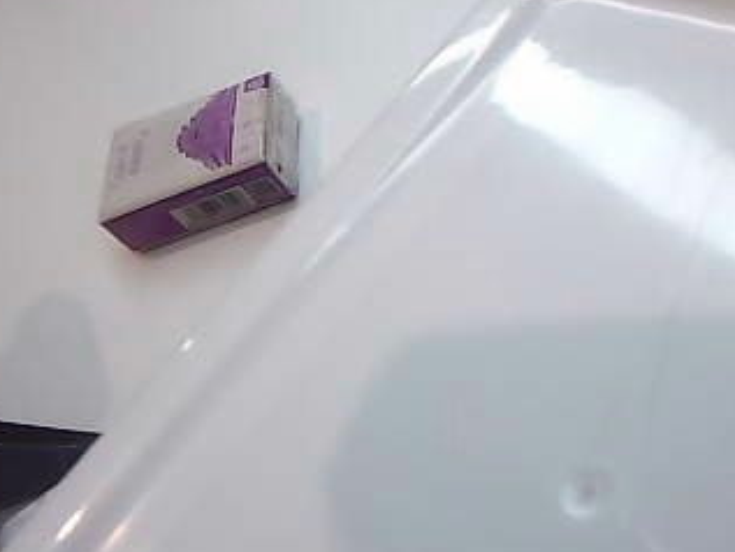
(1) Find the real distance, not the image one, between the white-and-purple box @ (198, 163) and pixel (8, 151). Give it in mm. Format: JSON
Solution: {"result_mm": 164}
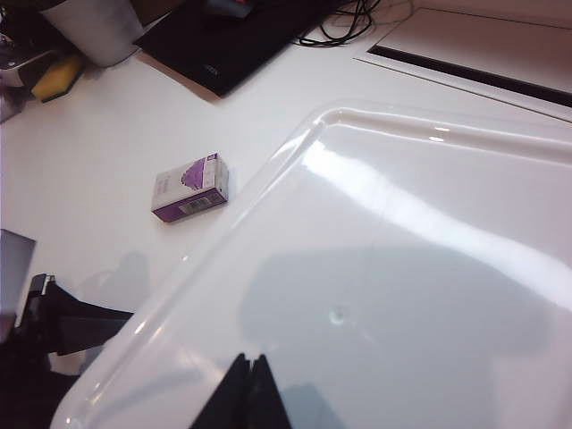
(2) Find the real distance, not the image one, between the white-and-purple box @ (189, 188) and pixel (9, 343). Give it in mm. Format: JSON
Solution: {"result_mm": 195}
